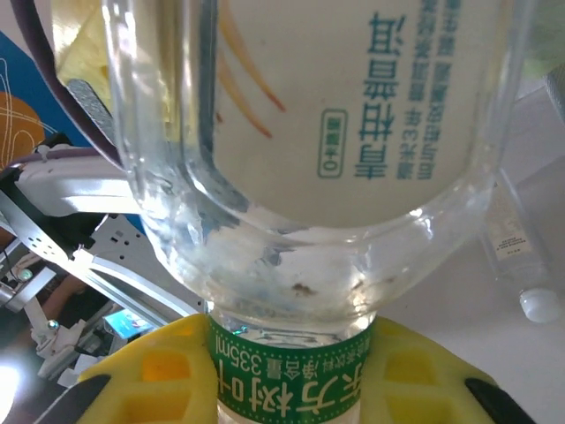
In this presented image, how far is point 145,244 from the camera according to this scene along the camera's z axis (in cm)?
41.6

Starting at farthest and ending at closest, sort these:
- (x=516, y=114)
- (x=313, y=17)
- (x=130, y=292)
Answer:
(x=516, y=114)
(x=130, y=292)
(x=313, y=17)

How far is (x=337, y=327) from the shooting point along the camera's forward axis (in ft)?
0.210

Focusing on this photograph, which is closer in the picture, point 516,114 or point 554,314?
point 554,314

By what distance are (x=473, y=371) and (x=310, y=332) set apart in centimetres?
3.3

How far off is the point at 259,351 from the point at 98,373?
0.099ft

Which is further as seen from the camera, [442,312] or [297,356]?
[442,312]

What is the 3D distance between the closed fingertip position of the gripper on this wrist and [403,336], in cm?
3.1

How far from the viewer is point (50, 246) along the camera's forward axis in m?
0.370

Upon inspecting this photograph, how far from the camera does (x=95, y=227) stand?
0.401 m

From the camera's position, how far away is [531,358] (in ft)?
1.097

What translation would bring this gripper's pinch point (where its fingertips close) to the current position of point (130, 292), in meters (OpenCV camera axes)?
(-0.186, 0.065, 0.329)

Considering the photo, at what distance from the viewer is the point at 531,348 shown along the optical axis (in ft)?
1.116

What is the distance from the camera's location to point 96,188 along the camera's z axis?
301mm

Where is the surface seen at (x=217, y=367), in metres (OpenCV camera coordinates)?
(-0.013, 0.031, 0.069)

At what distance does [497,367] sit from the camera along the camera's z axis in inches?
13.71

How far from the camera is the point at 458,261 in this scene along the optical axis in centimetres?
46.2

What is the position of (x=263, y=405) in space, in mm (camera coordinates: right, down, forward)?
(-3, 37, 67)

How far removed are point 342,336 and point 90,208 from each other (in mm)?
324

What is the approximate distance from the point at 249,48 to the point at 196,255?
0.116ft

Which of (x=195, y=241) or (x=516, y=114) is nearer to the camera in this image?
(x=195, y=241)

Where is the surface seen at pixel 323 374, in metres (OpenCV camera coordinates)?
(0.008, 0.030, 0.065)

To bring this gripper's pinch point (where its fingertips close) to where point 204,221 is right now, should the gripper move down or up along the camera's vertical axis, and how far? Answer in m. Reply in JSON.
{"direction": "up", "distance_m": 0.032}

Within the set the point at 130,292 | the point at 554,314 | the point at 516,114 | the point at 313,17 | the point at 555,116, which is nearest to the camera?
the point at 313,17

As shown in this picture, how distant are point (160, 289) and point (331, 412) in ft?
1.234

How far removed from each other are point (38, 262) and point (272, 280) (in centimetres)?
93.5

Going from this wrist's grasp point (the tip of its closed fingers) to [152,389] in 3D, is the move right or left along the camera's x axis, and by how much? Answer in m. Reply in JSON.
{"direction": "left", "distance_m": 0.023}
